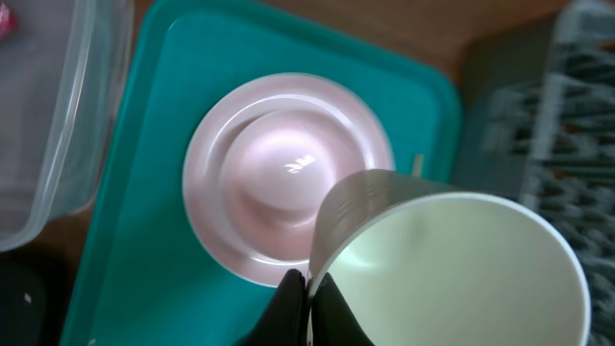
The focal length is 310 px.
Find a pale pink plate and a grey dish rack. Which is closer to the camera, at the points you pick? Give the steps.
Pale pink plate: pixel (289, 135), depth ≈ 28.4 cm
Grey dish rack: pixel (536, 155), depth ≈ 24.3 cm
Compare the depths: 24.3 < 28.4
Closer: grey dish rack
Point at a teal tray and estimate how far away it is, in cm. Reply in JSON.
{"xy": [157, 296], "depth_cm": 26.8}
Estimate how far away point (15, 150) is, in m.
0.24
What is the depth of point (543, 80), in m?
0.25
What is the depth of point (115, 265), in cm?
25.9
